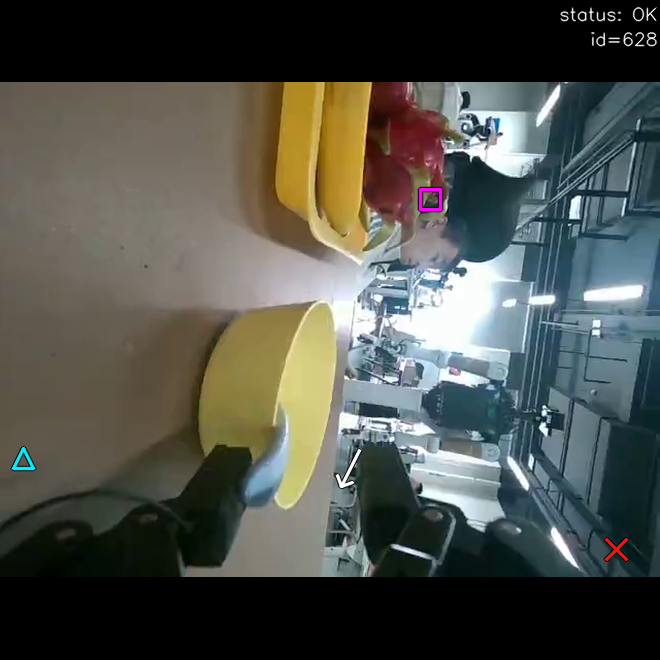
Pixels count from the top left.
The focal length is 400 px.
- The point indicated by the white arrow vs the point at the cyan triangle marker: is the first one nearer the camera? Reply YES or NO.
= NO
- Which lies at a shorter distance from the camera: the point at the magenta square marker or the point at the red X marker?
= point at the magenta square marker
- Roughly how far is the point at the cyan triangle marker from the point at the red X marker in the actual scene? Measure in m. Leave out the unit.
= 5.95
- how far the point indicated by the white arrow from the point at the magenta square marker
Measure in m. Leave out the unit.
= 5.40
